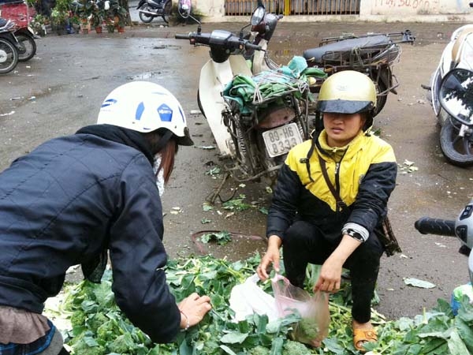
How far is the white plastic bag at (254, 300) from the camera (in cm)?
260.9
